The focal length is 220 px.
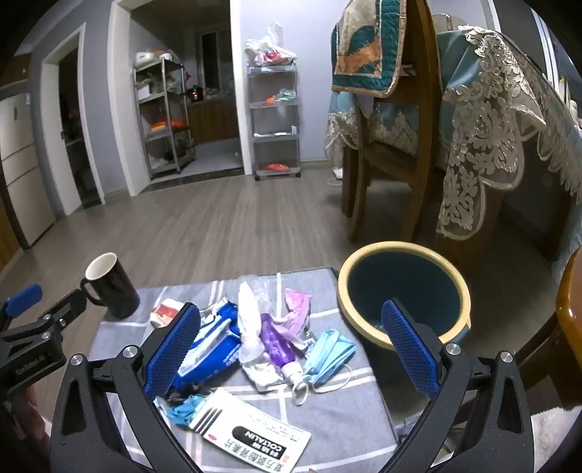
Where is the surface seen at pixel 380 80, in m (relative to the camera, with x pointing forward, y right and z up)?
(0.368, 0.192, 0.348)

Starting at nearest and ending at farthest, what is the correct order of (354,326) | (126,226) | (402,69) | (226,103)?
(354,326)
(402,69)
(126,226)
(226,103)

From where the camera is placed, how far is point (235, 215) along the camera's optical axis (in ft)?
3.86

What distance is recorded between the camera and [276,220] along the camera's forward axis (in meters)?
1.10

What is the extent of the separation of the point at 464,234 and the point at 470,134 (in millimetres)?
192

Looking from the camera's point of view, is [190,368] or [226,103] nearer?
[190,368]

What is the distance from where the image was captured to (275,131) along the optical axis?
1539 millimetres

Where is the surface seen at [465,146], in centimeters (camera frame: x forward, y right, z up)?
(28.2, 30.7, 16.6)

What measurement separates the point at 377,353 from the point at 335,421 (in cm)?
13.1

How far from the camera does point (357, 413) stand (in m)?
0.22

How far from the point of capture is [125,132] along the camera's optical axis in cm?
144.7

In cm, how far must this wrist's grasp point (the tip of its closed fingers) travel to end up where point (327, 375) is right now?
19.2

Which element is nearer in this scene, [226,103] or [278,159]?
[278,159]

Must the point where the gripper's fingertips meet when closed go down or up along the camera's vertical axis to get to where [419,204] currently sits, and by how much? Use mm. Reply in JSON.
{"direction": "up", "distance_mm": 125}

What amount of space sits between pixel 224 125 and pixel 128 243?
2.76 metres

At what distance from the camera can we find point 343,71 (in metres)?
0.47

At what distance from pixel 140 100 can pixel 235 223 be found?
1858 mm

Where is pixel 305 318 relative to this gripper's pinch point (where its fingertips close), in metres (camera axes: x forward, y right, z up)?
(0.190, 0.019, -0.079)

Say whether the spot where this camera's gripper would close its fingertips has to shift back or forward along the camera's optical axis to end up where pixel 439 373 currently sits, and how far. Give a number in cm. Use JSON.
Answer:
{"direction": "back", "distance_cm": 7.4}

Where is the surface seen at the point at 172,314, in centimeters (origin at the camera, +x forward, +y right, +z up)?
(34.2, -21.2, -13.2)

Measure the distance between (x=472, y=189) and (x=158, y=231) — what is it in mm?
1335

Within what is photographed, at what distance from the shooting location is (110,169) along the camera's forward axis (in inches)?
59.29

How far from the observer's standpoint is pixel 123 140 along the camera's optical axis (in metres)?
1.42

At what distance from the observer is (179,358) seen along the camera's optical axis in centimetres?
8.2

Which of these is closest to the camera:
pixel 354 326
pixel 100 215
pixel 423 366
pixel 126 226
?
pixel 423 366

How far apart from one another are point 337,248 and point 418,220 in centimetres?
41.9

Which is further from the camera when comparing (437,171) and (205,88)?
(205,88)
